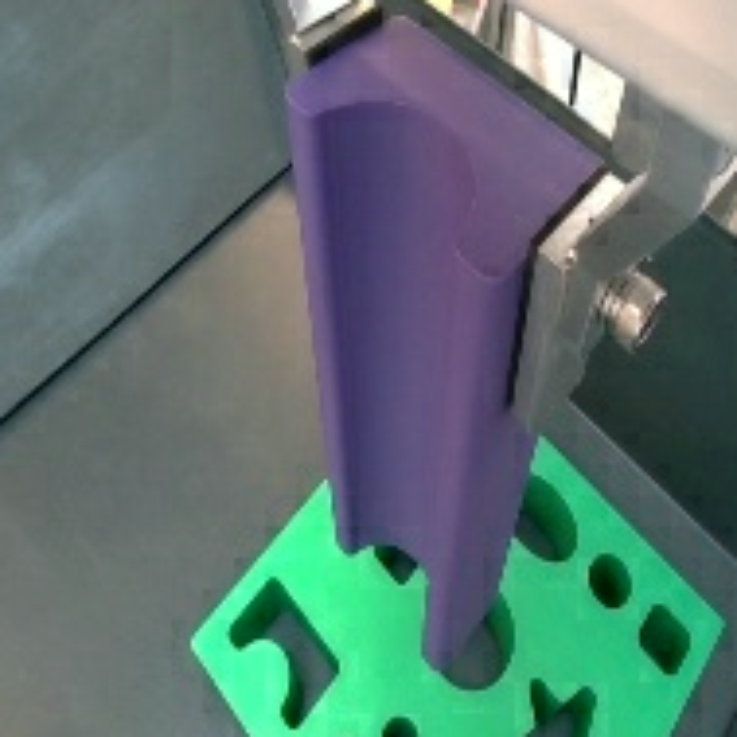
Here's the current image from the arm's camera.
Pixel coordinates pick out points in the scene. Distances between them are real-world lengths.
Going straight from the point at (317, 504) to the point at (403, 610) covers 7.6 cm.
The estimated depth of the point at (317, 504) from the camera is 39.6 cm.
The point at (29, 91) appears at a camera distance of 49.4 cm.
